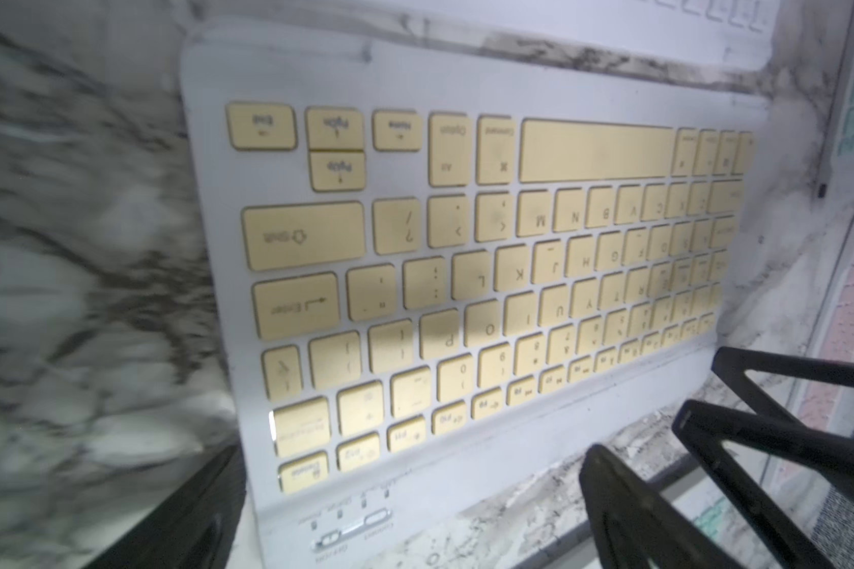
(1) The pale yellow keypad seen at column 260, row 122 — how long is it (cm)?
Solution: About 1.4cm.
